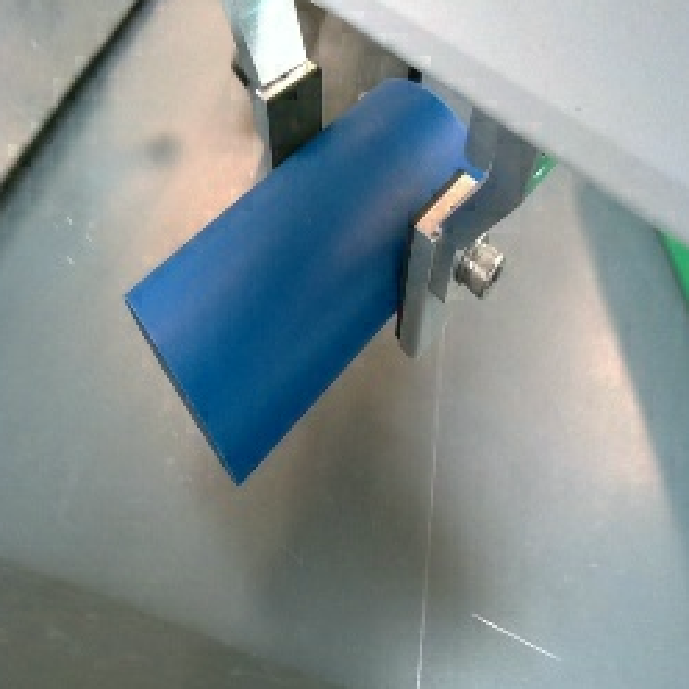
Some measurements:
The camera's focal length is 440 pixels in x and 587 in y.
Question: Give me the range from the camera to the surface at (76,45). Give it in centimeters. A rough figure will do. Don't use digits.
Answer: twenty-eight centimetres

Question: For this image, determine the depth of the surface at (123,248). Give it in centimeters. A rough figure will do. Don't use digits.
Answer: twenty-three centimetres

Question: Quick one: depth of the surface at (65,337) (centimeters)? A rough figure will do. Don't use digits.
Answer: twenty centimetres

